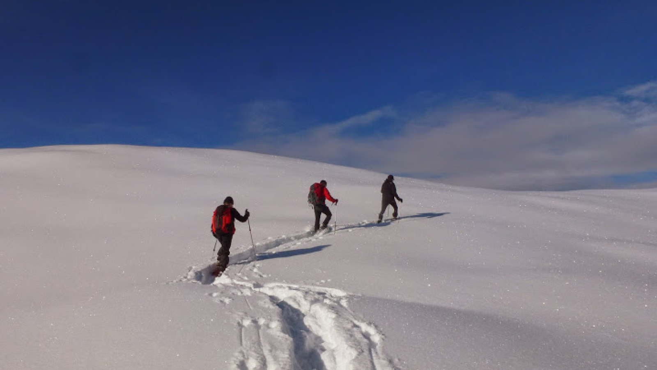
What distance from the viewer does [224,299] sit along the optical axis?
18.9ft

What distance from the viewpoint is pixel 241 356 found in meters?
4.12

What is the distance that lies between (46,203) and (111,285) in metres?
9.01

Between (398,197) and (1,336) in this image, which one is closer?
(1,336)

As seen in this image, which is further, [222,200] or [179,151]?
[179,151]

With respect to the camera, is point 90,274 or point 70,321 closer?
point 70,321

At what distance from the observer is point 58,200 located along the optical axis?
13992 mm

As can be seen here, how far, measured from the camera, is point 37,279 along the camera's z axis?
7.07 metres

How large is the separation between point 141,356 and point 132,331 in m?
0.65

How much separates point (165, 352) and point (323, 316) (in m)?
2.01

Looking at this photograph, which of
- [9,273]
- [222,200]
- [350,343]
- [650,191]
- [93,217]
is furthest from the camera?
[650,191]

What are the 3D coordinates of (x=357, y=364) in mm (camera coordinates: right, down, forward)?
(306, 1872, 4121)

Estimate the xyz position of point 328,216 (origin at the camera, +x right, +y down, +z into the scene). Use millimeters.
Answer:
(6, 964, 11984)

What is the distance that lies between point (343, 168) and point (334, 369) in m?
26.0

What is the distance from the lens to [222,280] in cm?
701

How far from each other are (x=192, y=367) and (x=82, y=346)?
1.43m

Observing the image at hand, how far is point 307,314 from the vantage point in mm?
5488

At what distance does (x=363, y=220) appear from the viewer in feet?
46.5

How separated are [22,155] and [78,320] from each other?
20.4 m

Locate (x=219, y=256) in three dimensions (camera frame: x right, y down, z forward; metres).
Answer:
(-2.25, 1.47, 8.18)

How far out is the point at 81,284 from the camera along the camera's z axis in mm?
6844

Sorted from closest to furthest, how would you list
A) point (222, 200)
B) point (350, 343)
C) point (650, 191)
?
point (350, 343) → point (222, 200) → point (650, 191)

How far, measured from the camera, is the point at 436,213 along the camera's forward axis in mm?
15273
